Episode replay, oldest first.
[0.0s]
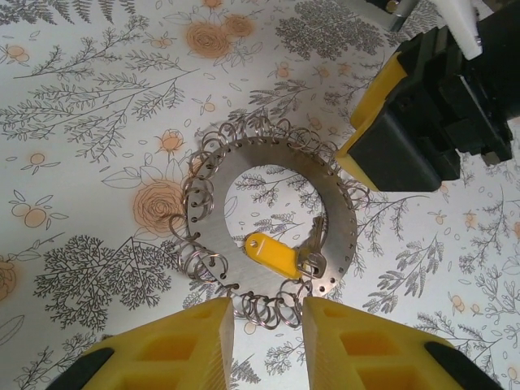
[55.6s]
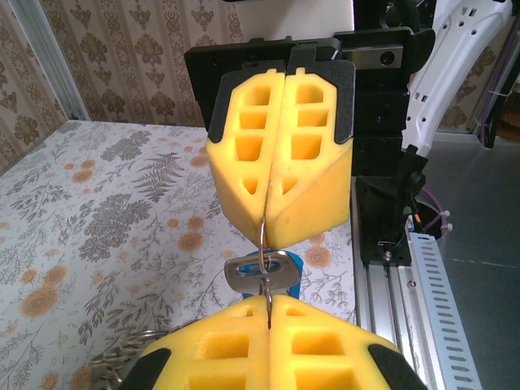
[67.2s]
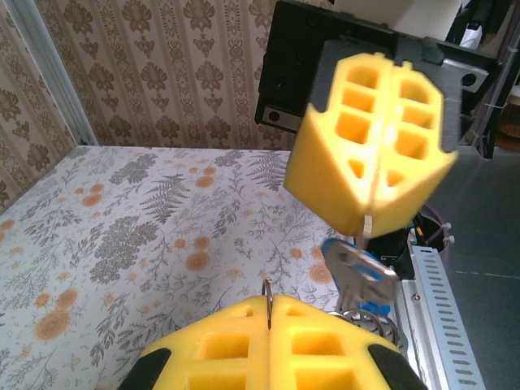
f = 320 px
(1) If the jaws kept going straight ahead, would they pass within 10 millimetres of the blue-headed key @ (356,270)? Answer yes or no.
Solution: No.
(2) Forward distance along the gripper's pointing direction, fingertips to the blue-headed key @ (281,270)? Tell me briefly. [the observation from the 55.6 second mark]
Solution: Roughly 13 millimetres ahead of the tips.
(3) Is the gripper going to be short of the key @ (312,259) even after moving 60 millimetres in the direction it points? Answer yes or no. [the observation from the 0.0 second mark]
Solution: Yes.
